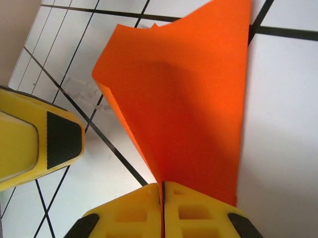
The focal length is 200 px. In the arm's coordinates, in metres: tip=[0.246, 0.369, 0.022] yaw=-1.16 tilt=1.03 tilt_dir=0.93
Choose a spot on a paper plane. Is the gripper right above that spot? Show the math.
Paper plane: at (189, 99)
Where the gripper would land: (176, 193)
Offset right in the image ~ 0.015 m
Offset up in the image ~ 0.047 m
Image right, in the arm's axes = (cos(yaw), sin(yaw)) = (cos(-1.16), sin(-1.16)) = (0.399, -0.917)
Image up, in the arm's axes = (-sin(yaw), cos(yaw)) = (0.917, 0.399)
Move = offset right * image right + offset up * image up = 0.015 * (0.399, -0.917) + 0.047 * (0.917, 0.399) = (0.049, 0.005) m
Goal = tip + move = (0.246, 0.369) + (0.049, 0.005) = (0.295, 0.374) m
Distance to move = sqrt(0.049**2 + 0.005**2) = 0.049 m
Lined up (within 0.02 m)? 0.049 >= 0.02, so no
